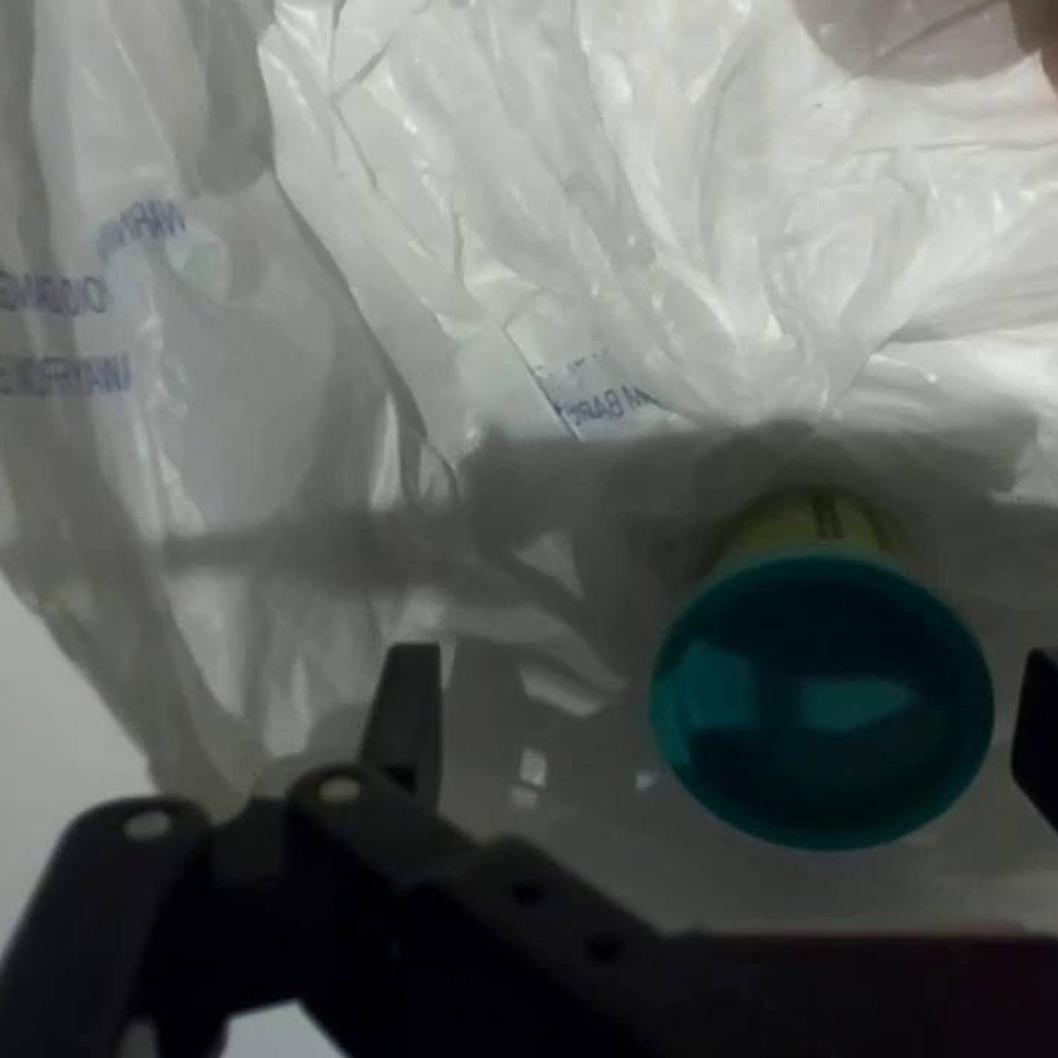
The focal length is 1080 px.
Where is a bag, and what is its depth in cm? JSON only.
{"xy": [613, 279], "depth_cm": 19.9}
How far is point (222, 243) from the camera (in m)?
0.170
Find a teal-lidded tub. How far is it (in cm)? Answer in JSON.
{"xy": [823, 697], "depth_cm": 17.0}
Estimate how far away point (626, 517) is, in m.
0.211
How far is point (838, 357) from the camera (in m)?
0.198
